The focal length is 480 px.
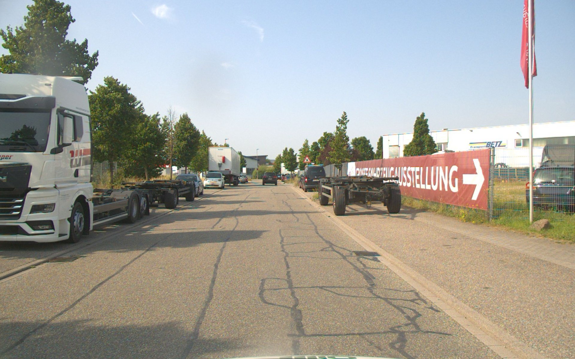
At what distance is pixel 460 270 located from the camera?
7.59 meters

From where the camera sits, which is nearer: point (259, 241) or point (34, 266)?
point (34, 266)

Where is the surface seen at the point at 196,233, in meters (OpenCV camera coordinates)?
(-2.57, 1.46, 13.04)

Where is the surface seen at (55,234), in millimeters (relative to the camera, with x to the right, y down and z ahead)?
(-4972, 1152, 10172)

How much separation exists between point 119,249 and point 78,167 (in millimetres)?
2085

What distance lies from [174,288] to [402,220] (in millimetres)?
9764

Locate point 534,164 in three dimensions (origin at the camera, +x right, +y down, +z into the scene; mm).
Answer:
(6324, -290, 12644)

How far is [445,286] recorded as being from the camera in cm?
668

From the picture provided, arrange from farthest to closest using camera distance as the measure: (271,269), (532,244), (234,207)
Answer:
(234,207) → (532,244) → (271,269)

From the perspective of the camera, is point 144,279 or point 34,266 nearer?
point 144,279

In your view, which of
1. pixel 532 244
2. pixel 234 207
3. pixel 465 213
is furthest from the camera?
pixel 234 207

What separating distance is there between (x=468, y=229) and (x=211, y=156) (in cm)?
4320

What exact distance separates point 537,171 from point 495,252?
758cm

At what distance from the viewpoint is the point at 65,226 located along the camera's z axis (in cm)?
1072

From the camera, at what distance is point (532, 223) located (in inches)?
473

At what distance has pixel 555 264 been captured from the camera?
7666mm

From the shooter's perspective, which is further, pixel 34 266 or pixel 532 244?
pixel 532 244

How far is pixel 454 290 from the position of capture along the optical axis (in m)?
6.37

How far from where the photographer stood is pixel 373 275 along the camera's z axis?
25.0 feet

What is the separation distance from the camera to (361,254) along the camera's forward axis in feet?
31.4

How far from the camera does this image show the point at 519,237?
10.6 m

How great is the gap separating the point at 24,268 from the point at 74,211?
259cm

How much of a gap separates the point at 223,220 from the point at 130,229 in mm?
3084
